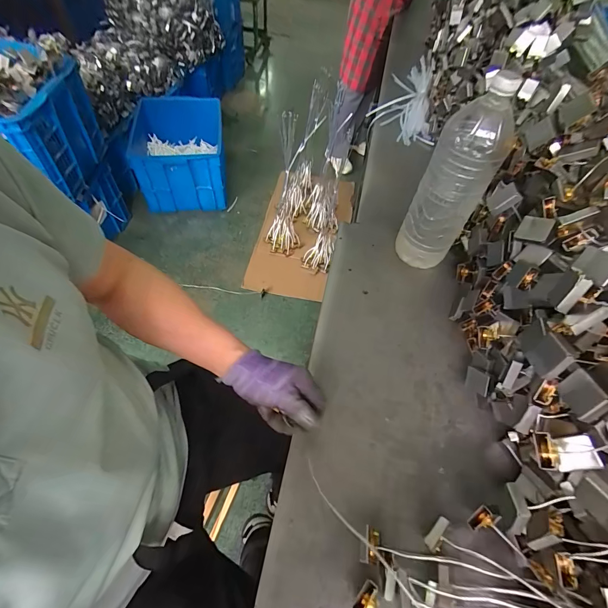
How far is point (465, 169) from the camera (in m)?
0.497
